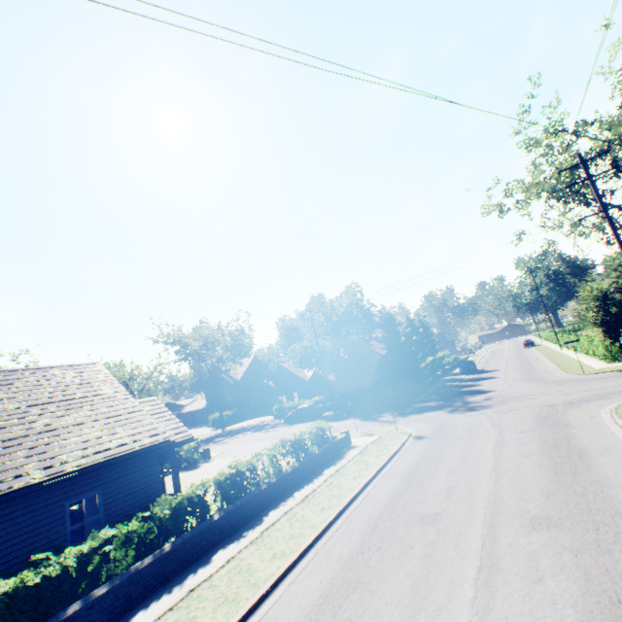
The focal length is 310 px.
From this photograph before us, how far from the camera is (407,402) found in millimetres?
29125

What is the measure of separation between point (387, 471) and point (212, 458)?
17.5 meters

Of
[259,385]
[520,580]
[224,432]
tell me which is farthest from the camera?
[259,385]

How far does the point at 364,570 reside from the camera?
7238 millimetres

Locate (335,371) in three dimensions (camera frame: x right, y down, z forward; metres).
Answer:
(2.90, 7.11, 36.41)

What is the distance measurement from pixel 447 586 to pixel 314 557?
138 inches

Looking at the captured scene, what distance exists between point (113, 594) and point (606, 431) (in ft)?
55.0

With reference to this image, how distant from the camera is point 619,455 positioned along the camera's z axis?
9.77m

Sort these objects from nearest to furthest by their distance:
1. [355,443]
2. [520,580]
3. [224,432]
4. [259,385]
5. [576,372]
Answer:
1. [520,580]
2. [355,443]
3. [576,372]
4. [224,432]
5. [259,385]

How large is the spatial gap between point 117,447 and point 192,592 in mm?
5852

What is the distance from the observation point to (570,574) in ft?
18.8

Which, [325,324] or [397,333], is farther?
[325,324]

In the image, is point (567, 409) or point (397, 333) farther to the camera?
point (397, 333)

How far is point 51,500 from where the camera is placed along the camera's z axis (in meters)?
9.51

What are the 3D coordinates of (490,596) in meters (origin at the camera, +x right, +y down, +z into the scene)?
(3.27, 5.21, 5.68)

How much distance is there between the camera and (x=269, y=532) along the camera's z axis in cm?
1001

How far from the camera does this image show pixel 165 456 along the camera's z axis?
13195 millimetres

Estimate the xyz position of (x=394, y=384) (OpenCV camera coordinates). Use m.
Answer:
(8.99, 7.94, 33.66)

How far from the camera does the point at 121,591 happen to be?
7805mm

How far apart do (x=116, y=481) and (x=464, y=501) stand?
11.6 meters

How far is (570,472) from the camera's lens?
9.39 meters

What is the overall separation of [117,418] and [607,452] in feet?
58.6

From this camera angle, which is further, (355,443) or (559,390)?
(559,390)
